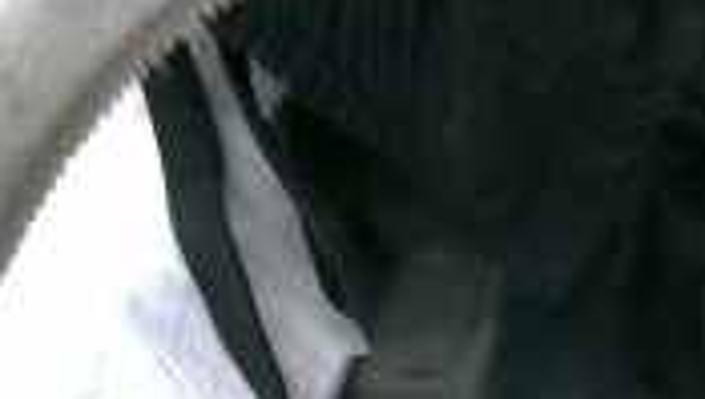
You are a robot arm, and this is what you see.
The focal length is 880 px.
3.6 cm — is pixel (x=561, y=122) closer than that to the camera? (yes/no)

no

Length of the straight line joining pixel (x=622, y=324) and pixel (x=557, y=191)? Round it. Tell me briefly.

Roughly 2 cm in a straight line.

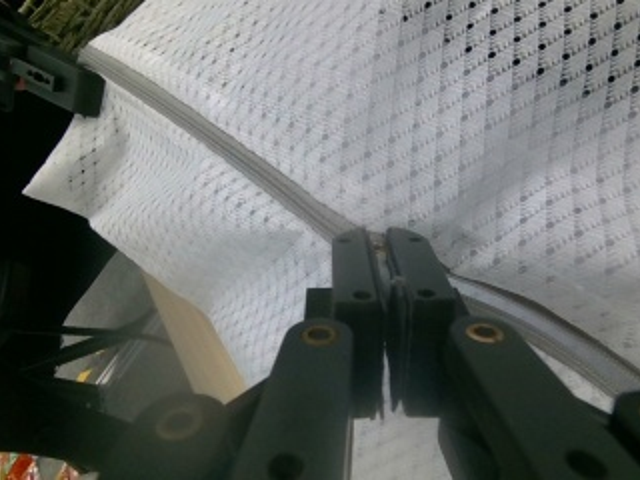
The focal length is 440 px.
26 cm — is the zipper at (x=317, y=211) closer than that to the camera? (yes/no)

yes

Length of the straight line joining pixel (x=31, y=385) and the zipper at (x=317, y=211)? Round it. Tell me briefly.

Roughly 44 cm in a straight line.

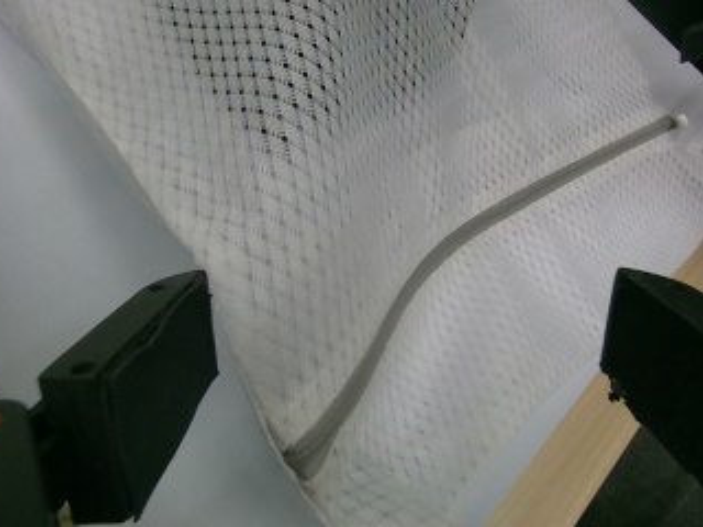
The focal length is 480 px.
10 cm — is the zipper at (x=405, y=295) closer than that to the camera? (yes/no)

no

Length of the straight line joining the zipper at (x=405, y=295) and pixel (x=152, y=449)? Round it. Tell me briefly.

Roughly 17 cm in a straight line.

